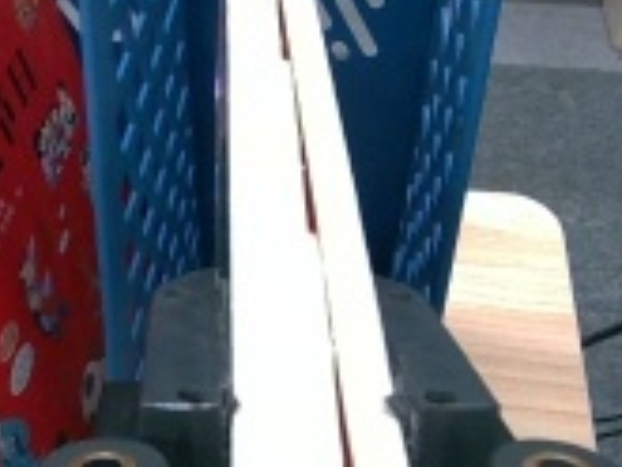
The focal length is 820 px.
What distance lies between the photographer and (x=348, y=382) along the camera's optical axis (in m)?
0.082

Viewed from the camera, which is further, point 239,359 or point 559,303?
point 559,303

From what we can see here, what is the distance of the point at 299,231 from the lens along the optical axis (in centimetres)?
9.8

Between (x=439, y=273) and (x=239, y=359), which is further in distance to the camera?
(x=439, y=273)

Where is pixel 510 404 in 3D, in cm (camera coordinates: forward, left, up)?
(35.9, -8.4, -7.4)

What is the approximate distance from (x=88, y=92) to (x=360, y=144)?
0.158 metres

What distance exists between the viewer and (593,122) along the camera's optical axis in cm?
142.7

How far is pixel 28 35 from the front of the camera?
0.249m

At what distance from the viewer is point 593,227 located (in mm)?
1269

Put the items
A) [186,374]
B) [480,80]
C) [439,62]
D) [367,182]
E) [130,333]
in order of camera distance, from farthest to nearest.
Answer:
[367,182] → [439,62] → [130,333] → [480,80] → [186,374]

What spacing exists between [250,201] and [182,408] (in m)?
0.034

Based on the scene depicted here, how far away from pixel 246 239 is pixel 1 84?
0.536ft

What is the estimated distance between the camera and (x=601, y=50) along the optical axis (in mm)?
1556

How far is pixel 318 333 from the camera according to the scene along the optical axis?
87mm

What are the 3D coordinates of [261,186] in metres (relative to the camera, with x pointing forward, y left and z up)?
(0.105, 0.007, 0.006)

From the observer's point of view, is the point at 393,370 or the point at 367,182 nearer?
the point at 393,370

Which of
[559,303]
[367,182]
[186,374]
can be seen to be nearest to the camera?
[186,374]

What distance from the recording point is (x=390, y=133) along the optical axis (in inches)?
12.43

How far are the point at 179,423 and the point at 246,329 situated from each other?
14 millimetres

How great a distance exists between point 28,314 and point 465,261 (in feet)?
0.771

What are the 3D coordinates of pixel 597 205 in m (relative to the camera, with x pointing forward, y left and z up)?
(1.300, -0.426, 0.040)

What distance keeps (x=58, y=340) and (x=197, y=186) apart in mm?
93

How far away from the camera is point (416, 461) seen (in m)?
0.078
